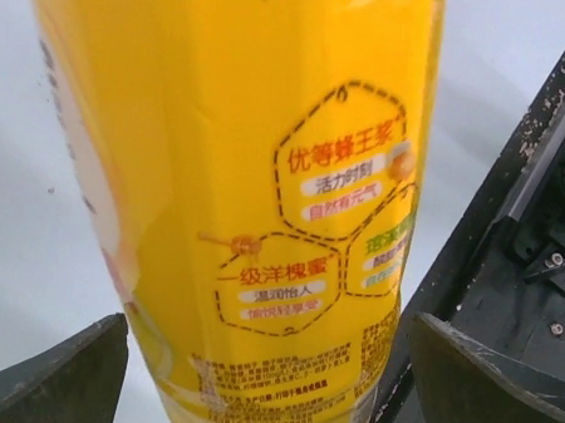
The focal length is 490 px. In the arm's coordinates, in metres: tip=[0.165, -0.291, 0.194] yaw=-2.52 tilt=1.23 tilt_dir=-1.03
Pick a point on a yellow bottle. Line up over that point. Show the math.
Yellow bottle: pixel (242, 101)
Spot straight below the gripper: (268, 325)
Offset right in the image ≈ -0.022 m
Offset up in the image ≈ 0.012 m
Image right, in the arm's axes = (cos(yaw), sin(yaw)) = (cos(-2.52), sin(-2.52)) = (-0.813, -0.582)
Image up, in the arm's axes = (-sin(yaw), cos(yaw)) = (0.582, -0.813)
Move = offset right × image right + offset up × image up = -0.022 × (-0.813, -0.582) + 0.012 × (0.582, -0.813) = (0.025, 0.003) m
New position = tip + move = (0.165, -0.291) + (0.025, 0.003) = (0.190, -0.288) m
Distance to move = √(0.025² + 0.003²) = 0.025 m
Lined up before moving (within 0.02 m)? 0.025 ≥ 0.02, so no
